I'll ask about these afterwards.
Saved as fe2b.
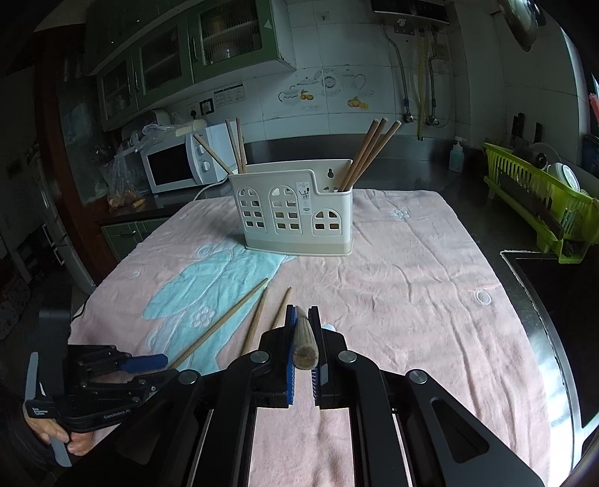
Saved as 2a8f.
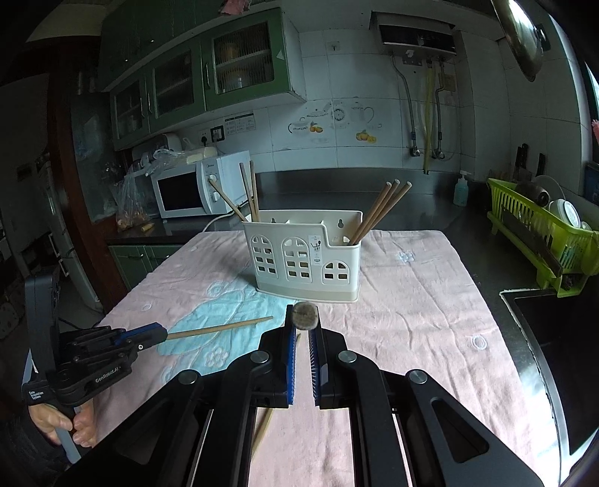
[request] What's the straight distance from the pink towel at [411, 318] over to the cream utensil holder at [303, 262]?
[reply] 19.8 cm
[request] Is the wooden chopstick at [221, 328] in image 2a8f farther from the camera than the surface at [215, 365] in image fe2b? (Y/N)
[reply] Y
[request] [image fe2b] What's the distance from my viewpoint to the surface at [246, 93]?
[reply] 94.0 cm
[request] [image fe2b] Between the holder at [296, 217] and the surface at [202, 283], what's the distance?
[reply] 18.6 cm
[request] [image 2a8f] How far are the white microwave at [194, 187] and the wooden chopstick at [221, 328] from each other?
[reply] 75.6 cm
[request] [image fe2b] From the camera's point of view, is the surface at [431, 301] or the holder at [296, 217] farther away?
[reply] The holder at [296, 217]
